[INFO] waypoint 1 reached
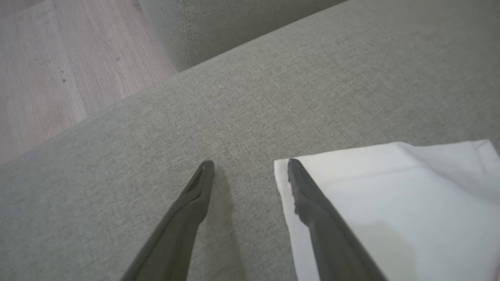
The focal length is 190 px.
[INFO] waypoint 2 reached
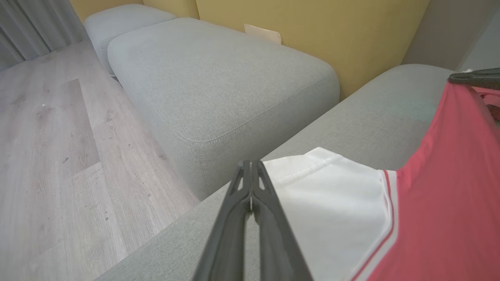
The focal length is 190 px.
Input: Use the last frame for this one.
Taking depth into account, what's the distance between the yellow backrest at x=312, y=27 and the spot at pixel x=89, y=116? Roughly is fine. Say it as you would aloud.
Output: one hundred thirty-three centimetres
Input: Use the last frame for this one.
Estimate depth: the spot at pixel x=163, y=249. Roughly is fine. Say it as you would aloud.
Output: twenty-five centimetres
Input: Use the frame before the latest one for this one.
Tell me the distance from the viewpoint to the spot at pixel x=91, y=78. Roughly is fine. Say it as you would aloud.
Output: fifty-one centimetres
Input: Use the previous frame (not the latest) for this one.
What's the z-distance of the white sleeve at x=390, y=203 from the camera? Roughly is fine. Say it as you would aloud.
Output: nine centimetres
